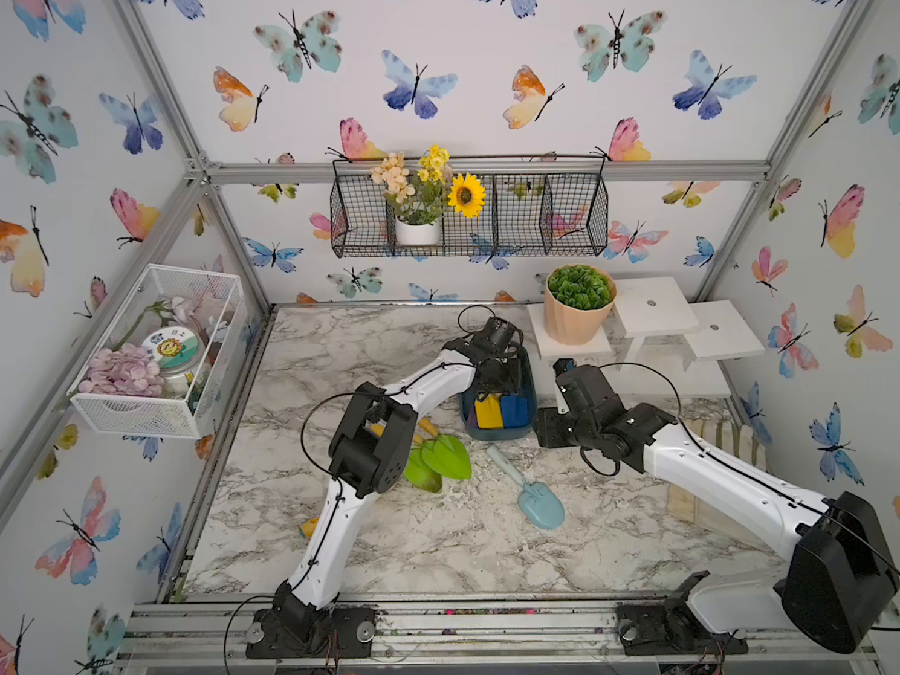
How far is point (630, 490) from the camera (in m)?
0.915
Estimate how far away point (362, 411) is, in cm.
60.7
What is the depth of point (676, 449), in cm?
54.5
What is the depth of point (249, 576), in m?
0.815
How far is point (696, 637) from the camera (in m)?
0.665
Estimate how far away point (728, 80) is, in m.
0.844
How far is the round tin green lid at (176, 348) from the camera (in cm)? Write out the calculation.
Opposite edges: (159, 364), (192, 331)
Actual size ≈ 6.4 cm
Apparent size = √((192 − 159)² + (364 − 331)²) = 47 px
Focal length ≈ 460 px
Depth = focal length × actual size / apparent size = 460 × 6.4 / 47 = 62.6 cm
